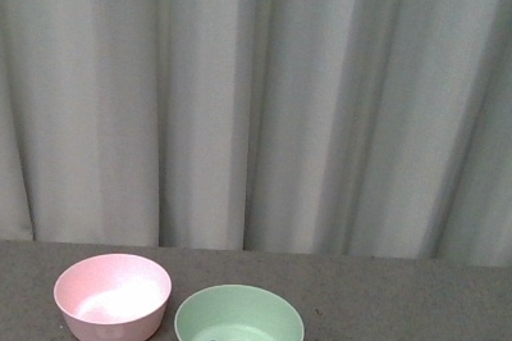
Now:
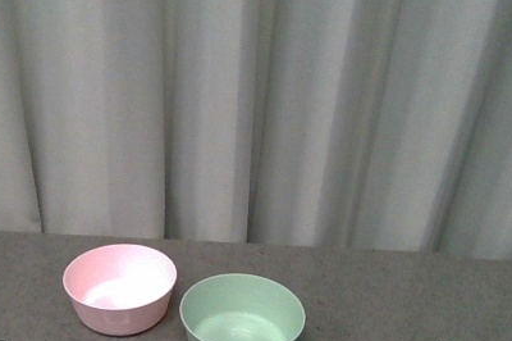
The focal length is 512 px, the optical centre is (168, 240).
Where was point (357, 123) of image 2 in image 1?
[356, 128]
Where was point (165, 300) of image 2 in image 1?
[160, 313]
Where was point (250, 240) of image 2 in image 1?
[246, 246]
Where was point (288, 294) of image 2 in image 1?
[286, 306]
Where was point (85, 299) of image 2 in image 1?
[76, 312]
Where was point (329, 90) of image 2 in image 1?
[327, 94]
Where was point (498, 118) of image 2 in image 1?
[499, 122]
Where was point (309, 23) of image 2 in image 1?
[306, 26]
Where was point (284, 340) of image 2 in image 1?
out of view
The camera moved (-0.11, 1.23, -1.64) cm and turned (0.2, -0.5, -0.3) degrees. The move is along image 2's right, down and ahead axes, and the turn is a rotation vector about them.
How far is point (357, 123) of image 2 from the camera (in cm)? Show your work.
Match in image 1: (356, 128)
Lens distortion: small
Without the rotation = (356, 128) rotated by (-0.2, 0.5, 0.3) degrees = (362, 131)
Disparity in y = 131 - 123 = 8 px, too small to triangulate
Depth by eye ~ 63.7 cm
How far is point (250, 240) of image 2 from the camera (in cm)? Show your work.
Match in image 1: (246, 246)
Lens distortion: small
Without the rotation = (246, 246) rotated by (-0.2, 0.5, 0.3) degrees = (251, 248)
Disparity in y = 248 - 240 = 8 px, too small to triangulate
Depth by eye ~ 72.8 cm
